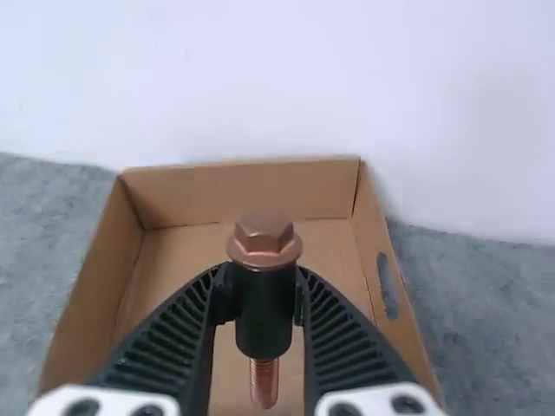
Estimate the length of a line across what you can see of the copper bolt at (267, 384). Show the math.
True size ≈ 1.0 cm
Opposite edges: (250, 384), (277, 384)
Apparent size = 277 - 250 = 27 px
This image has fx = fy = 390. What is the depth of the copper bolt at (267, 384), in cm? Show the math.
Depth = focal length * true size / apparent size = 390 * 1.0 / 27 = 14.4 cm
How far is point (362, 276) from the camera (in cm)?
30.9
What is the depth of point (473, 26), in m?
0.235
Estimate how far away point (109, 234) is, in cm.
28.0
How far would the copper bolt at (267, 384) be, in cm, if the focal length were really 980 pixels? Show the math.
Depth = focal length * true size / apparent size = 980 * 1.0 / 27 = 36.3 cm
